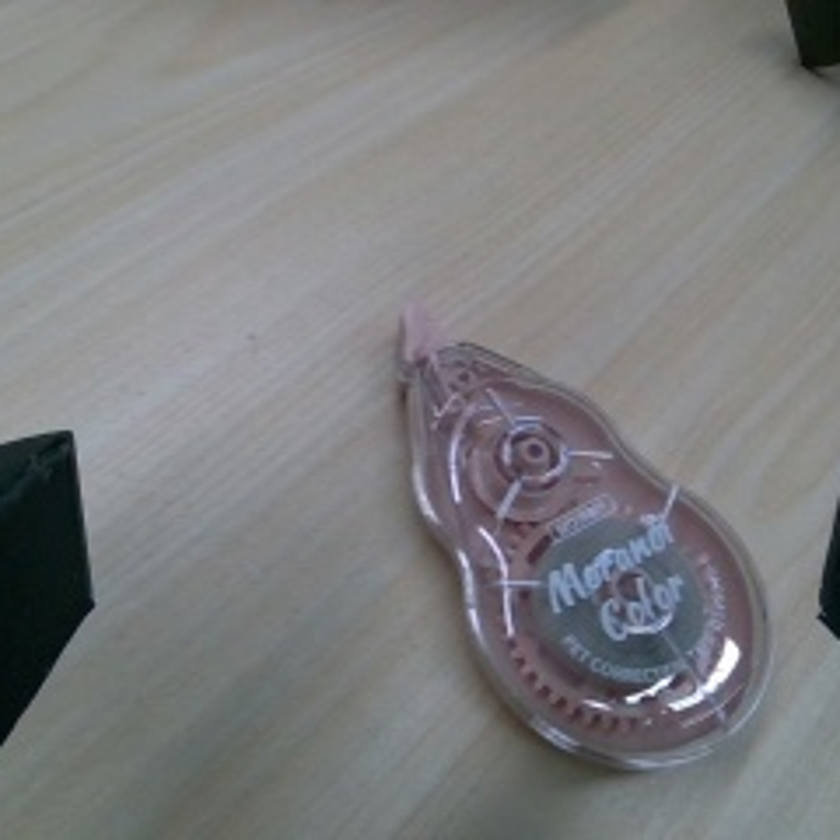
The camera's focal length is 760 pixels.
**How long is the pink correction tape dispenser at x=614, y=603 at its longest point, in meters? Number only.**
0.075

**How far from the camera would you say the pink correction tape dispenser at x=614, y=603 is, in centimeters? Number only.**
12.4

